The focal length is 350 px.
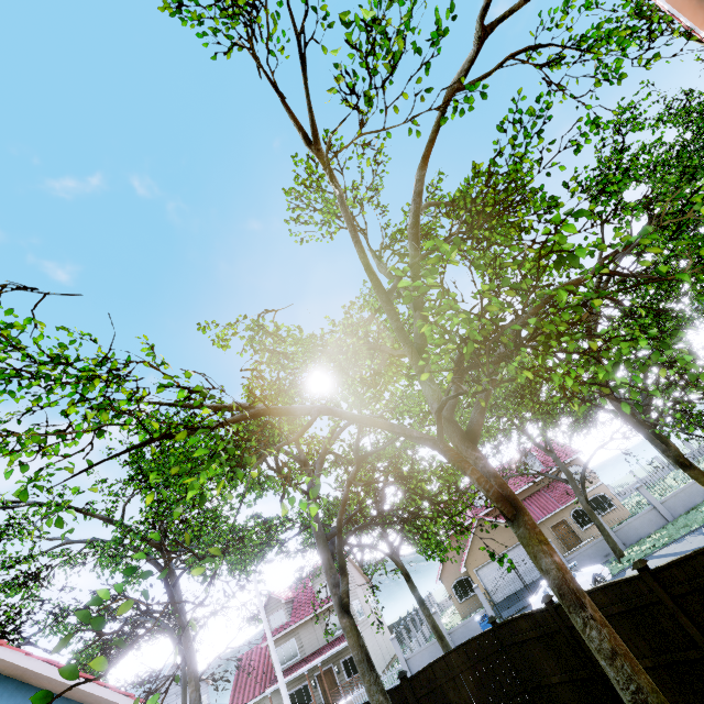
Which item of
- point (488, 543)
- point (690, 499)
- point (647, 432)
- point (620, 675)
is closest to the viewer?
point (620, 675)

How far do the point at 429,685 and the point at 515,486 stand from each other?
93.6 ft

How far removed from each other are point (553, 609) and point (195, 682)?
26784 millimetres

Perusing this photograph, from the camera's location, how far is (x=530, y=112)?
638cm

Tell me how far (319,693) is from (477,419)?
33.0 m

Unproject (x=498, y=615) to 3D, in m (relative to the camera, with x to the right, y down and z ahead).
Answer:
(10.53, 18.89, 25.23)

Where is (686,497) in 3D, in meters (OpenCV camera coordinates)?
(22.26, 9.69, 23.39)

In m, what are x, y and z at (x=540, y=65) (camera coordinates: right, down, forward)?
(3.93, -5.98, 7.34)

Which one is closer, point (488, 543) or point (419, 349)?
point (419, 349)

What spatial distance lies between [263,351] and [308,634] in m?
31.1

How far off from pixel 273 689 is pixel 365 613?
9.00 meters

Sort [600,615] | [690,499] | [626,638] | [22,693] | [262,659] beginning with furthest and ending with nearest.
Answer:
[262,659], [690,499], [626,638], [22,693], [600,615]

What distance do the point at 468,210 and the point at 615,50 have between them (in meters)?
4.92

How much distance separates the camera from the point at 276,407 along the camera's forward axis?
20.2 feet

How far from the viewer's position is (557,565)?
5.81 m

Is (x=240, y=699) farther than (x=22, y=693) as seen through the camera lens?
Yes

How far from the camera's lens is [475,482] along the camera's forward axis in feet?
21.6

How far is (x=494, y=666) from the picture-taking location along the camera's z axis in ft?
34.7

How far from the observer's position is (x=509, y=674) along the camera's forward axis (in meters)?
10.4

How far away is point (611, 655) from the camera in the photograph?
5066 mm

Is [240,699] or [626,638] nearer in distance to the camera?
[626,638]

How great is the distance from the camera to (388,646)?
32375 millimetres

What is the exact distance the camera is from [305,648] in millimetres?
29297
